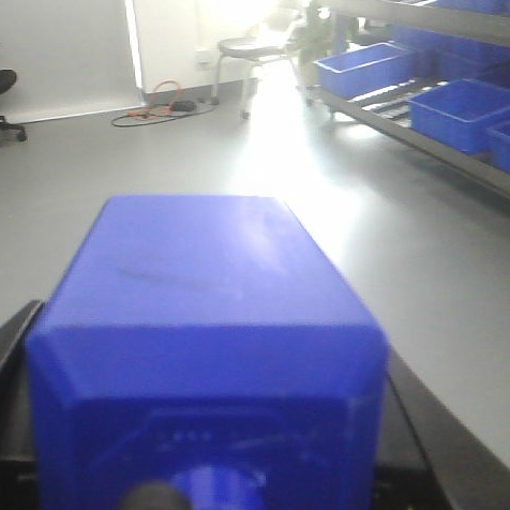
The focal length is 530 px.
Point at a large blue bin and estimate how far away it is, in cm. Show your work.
Pixel: (206, 358)
Opposite edges: (27, 355), (386, 355)
Span in pixels = 386 − 27 = 359 px
True span ≈ 4.8 cm
Depth = focal length × true span / span in pixels = 530 × 4.8 / 359 = 7.1 cm
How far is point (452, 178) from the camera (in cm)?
247.0
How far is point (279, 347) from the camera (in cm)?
7.0
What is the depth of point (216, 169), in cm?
280.6
